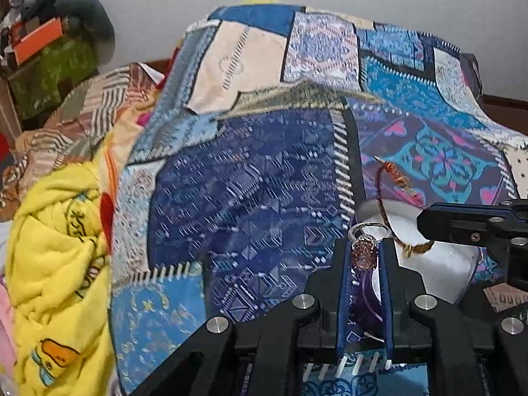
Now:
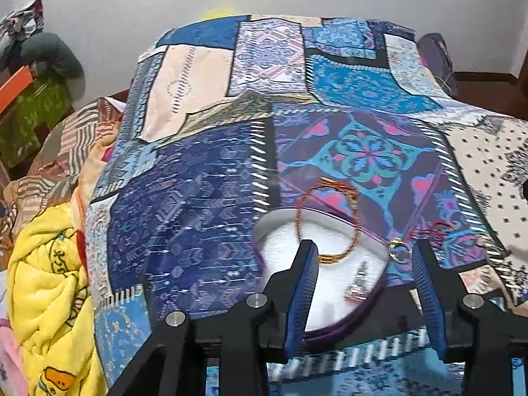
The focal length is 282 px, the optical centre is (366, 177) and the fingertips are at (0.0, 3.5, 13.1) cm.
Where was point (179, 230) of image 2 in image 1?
[253, 208]
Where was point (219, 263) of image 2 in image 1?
[304, 248]
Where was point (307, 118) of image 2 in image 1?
[384, 117]
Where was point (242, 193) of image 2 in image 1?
[324, 179]
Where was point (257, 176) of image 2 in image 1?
[339, 164]
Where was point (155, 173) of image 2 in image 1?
[219, 145]
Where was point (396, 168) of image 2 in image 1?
[468, 177]
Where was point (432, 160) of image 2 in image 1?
[495, 175]
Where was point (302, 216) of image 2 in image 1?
[390, 209]
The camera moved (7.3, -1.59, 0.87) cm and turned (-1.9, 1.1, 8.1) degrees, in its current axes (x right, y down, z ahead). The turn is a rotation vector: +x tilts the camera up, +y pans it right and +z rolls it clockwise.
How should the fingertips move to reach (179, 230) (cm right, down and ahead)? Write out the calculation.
Match in image 1: (253, 208)
Lens distortion: too large to triangulate
Depth: about 20.3 cm
Right of the camera: about -16.4 cm
Down from the camera: about 4.7 cm
Offset = (right, down, depth) - fingertips = (-16.4, 4.7, 20.3) - (0.0, 3.5, 13.1) = (-16.4, 1.2, 7.2) cm
Would closing now pinch that exact spot? no
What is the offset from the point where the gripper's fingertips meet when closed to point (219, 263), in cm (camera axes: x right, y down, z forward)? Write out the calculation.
Match in image 1: (304, 248)
Lens distortion: too large to triangulate
Depth: about 19.2 cm
Right of the camera: about -11.6 cm
Down from the camera: about 6.8 cm
Offset = (right, down, depth) - fingertips = (-11.6, 6.8, 19.2) - (0.0, 3.5, 13.1) = (-11.6, 3.3, 6.1) cm
Would closing now pinch that exact spot? no
